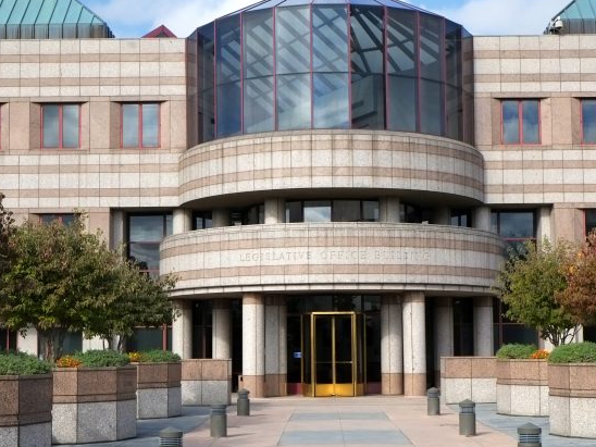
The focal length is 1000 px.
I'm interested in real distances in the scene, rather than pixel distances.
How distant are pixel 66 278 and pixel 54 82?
2198 centimetres

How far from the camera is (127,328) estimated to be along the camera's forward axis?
33475 mm

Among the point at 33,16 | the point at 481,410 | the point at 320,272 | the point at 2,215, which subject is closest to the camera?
the point at 2,215

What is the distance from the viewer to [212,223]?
48.1 m

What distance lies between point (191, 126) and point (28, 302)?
20.7m

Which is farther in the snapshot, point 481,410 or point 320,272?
point 320,272

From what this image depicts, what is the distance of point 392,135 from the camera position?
138 feet

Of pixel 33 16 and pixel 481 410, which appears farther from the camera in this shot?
pixel 33 16

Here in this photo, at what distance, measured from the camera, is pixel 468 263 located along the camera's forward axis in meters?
42.9

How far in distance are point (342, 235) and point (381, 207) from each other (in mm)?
3270

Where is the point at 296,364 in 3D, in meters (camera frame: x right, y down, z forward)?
(-0.07, 6.24, 44.09)

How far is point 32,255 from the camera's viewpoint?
27.1 metres

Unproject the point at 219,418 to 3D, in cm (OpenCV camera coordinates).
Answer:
(-189, 467, 2395)

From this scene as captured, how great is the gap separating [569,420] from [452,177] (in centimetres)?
2153

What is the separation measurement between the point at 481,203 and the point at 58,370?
27.2m

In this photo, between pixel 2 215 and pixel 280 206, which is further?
pixel 280 206

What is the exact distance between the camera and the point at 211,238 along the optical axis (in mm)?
42579

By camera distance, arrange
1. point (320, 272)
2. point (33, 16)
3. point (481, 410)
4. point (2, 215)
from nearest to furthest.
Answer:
point (2, 215), point (481, 410), point (320, 272), point (33, 16)

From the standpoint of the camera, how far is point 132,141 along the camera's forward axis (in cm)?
4713

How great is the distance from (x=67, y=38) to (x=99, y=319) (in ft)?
78.0

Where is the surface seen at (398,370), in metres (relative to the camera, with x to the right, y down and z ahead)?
(4.28, 6.25, 42.42)

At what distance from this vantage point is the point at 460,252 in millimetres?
42643

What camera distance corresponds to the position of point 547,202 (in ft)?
153
